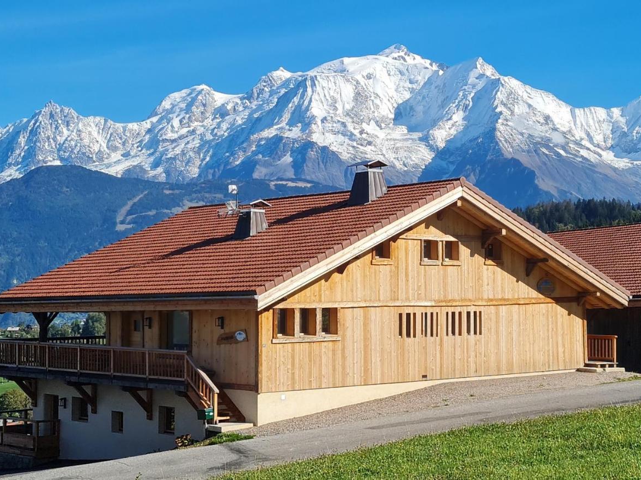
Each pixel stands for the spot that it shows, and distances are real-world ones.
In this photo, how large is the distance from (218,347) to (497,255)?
29.5 feet

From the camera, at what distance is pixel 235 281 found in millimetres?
24317

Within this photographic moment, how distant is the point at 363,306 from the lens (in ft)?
86.4

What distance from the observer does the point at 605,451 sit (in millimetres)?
16152

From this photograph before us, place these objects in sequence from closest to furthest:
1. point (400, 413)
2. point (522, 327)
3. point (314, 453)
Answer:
point (314, 453), point (400, 413), point (522, 327)

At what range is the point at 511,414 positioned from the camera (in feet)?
70.4

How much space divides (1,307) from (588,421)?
19.2 metres

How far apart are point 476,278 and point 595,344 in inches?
223

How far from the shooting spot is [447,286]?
28.6 metres

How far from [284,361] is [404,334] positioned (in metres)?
4.09

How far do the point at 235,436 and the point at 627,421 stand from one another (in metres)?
8.19

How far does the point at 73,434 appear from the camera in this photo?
3039 cm

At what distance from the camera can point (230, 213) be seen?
30.6 meters

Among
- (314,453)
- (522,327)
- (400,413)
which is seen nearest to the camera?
(314,453)

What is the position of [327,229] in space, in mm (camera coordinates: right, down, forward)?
(172, -268, 26689)

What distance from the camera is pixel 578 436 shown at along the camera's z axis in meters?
17.5

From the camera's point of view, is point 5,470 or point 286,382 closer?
point 286,382

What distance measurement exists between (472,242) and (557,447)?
12807 mm

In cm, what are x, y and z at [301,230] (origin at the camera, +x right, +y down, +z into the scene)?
(-50, -25, 2748)

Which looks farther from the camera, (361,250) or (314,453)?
(361,250)

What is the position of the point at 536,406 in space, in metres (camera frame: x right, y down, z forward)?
(4.53, 3.50, 22.34)

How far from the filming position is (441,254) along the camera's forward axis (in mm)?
28364
